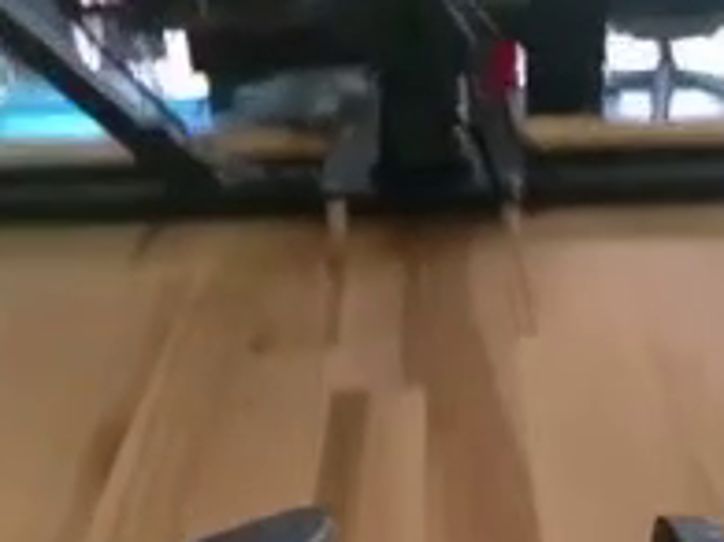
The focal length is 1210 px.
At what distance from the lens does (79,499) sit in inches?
19.20

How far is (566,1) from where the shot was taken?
104.6cm

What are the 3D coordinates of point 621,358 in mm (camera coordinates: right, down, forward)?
(125, 42, 571)

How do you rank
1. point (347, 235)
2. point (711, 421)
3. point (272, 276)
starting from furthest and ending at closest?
point (347, 235), point (272, 276), point (711, 421)

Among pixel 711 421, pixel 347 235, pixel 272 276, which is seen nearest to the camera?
pixel 711 421

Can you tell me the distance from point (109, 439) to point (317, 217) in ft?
0.89

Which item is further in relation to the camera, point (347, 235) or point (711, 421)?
point (347, 235)

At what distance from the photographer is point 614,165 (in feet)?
2.54

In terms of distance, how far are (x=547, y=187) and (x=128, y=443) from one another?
0.34 m

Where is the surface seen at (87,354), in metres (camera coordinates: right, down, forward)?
(-0.138, 0.043, 0.607)

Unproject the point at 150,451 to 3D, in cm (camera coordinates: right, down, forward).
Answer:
(-9.1, 7.8, 51.8)

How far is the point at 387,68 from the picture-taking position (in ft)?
2.37

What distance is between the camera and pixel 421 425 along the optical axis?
52.8 centimetres

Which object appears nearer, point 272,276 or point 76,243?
point 272,276

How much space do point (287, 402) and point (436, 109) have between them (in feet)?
0.82

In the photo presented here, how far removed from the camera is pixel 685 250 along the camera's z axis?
68.4 cm

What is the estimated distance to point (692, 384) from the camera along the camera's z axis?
545mm

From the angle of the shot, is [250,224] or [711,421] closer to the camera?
[711,421]

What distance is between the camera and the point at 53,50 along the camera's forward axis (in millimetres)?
730

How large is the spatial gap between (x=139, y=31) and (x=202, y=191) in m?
0.20

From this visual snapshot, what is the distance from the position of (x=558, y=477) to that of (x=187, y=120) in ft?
1.66

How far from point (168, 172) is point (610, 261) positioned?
28.2cm

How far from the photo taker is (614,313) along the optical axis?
618mm
